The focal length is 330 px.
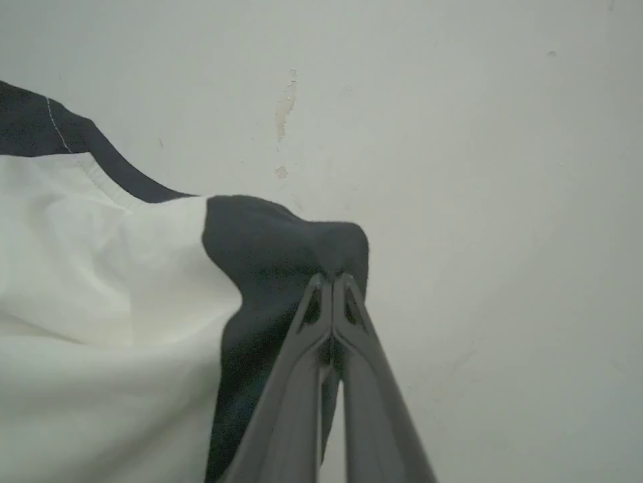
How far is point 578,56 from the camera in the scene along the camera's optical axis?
382mm

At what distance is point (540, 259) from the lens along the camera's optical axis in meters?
0.420

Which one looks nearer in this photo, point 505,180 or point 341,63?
point 505,180

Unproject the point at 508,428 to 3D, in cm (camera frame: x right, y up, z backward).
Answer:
(25.7, -25.8, -44.4)

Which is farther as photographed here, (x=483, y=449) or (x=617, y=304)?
(x=483, y=449)

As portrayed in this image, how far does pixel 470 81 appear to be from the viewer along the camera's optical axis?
414 millimetres

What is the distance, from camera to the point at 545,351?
17.13 inches

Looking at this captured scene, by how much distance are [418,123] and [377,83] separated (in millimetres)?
82

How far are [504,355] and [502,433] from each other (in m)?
0.112

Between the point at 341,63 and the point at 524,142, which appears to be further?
the point at 341,63

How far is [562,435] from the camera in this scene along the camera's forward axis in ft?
1.412

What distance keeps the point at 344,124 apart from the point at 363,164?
64 millimetres

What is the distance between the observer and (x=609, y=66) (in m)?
0.370

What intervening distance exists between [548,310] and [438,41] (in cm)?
39.0

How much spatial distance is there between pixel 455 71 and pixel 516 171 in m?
0.152

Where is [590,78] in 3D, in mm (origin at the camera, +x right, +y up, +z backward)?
(322, 195, -375)

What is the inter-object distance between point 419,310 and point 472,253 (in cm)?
10.5

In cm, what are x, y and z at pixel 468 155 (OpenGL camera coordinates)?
(18.4, 10.8, -41.0)

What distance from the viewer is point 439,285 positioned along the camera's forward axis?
443mm

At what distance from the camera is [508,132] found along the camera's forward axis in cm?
39.9

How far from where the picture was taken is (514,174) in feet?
1.311
